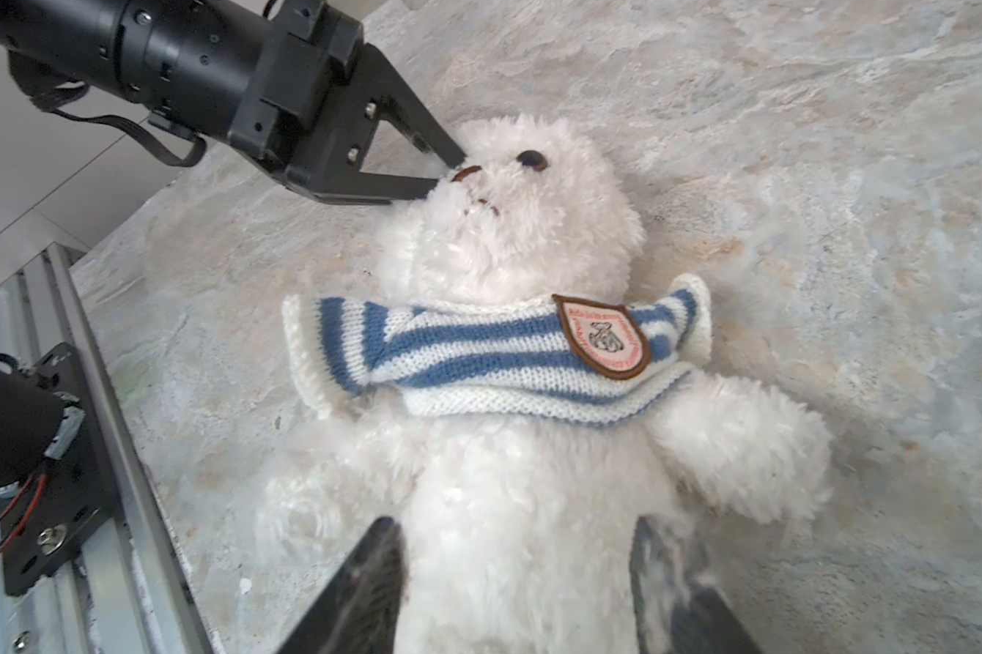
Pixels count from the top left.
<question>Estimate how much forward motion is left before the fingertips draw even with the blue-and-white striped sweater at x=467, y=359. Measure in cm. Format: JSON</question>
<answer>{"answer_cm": 7.8}</answer>
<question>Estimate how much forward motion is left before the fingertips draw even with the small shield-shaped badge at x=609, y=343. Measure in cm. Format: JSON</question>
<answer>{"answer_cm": 8.4}</answer>
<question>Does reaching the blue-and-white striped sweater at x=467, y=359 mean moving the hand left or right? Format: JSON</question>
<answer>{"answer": "left"}</answer>
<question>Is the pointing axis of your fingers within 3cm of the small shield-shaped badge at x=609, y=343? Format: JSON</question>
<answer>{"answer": false}</answer>
